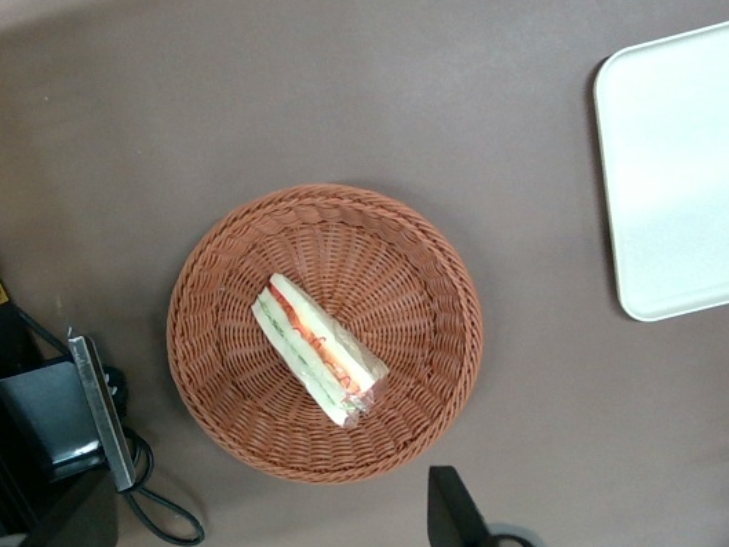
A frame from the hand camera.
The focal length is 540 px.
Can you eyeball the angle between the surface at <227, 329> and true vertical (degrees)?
89
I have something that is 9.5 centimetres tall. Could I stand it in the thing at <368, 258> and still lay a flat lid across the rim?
No.
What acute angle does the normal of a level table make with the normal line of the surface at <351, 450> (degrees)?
54
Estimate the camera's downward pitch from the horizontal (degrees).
77
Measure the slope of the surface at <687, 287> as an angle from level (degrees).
1
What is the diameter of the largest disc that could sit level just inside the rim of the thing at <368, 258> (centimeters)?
27.3
